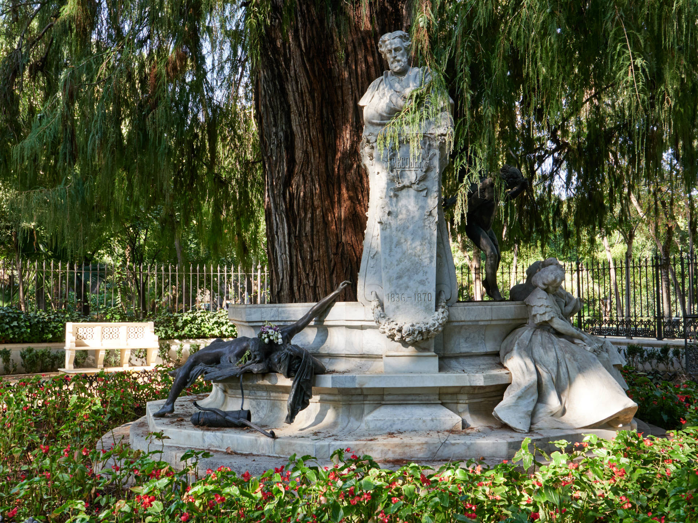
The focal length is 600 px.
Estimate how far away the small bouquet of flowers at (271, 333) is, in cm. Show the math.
Edge pixels: (257, 335), (282, 335)
True span ≈ 18.5 cm
Apparent span = 282 − 257 = 25 px
Depth = focal length × true span / apparent span = 600 × 18.5 / 25 = 444.0 cm
